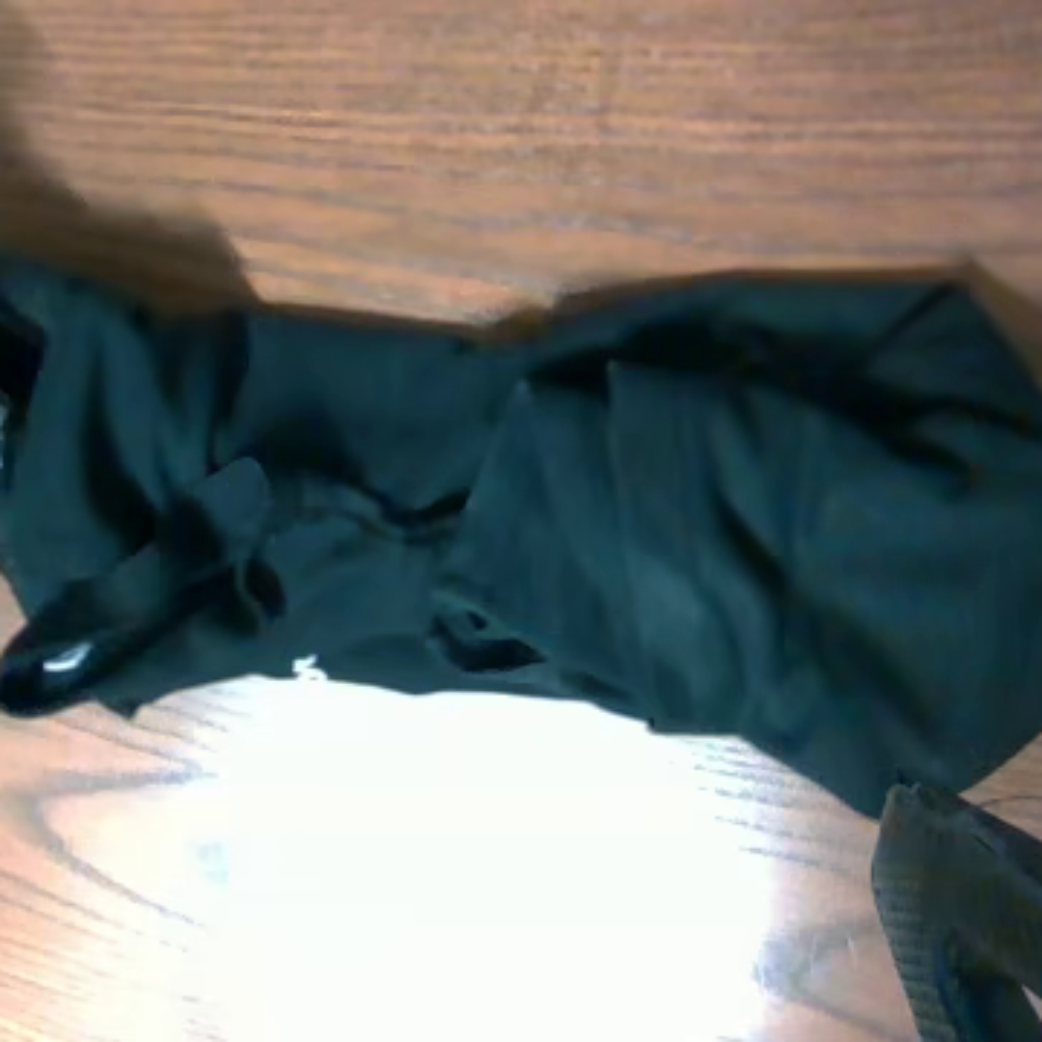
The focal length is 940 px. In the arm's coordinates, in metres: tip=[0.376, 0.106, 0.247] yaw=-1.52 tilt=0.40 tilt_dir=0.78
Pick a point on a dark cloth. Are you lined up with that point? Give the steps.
Dark cloth: at (699, 516)
Spot straight below the gripper: (595, 539)
Gap right in the image ~ 0.032 m
Gap up in the image ~ 0.009 m
Image right, in the arm's axes = (cos(yaw), sin(yaw)) = (cos(-1.52), sin(-1.52)) = (0.051, -0.999)
Image up, in the arm's axes = (-sin(yaw), cos(yaw)) = (0.999, 0.051)
Move = gap right * image right + gap up * image up = 0.032 * (0.051, -0.999) + 0.009 * (0.999, 0.051) = (0.011, -0.032) m
New position = tip + move = (0.376, 0.106) + (0.011, -0.032) = (0.387, 0.074) m
Distance to move = sqrt(0.011**2 + (-0.032)**2) = 0.034 m
Lined up (within 0.02 m)? 0.034 >= 0.02, so no
